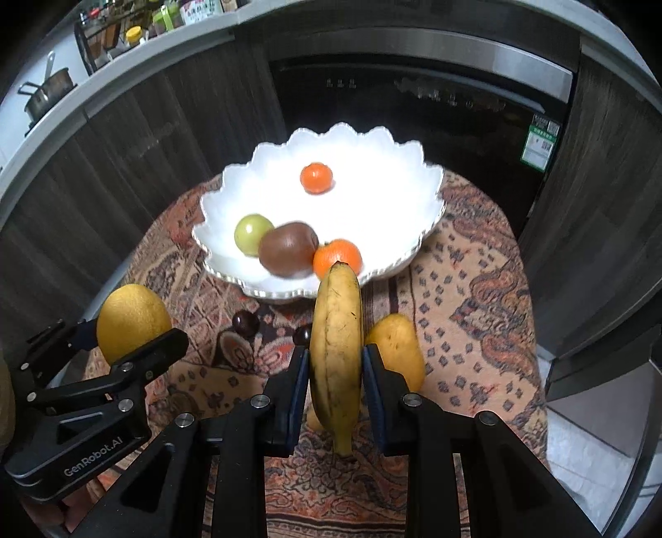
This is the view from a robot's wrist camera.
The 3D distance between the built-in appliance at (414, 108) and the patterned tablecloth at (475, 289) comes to 32 centimeters.
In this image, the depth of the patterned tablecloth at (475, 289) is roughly 24 centimeters.
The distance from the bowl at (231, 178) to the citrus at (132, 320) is 27 centimeters.
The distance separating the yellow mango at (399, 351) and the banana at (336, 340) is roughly 9 centimeters.
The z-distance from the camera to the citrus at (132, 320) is 11 centimeters.
